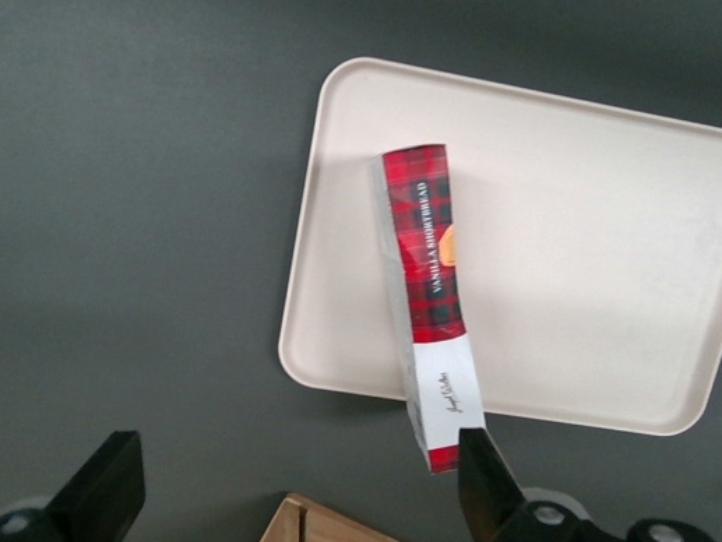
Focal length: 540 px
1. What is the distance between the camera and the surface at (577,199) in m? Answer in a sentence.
The camera is separated from the surface at (577,199) by 0.445 m.
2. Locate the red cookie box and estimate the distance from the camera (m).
(430,278), 0.329 m
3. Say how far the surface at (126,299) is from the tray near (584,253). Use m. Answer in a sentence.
The tray near (584,253) lies at a distance from the surface at (126,299) of about 0.376 m.
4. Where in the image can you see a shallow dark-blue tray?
I can't find the shallow dark-blue tray in this picture.
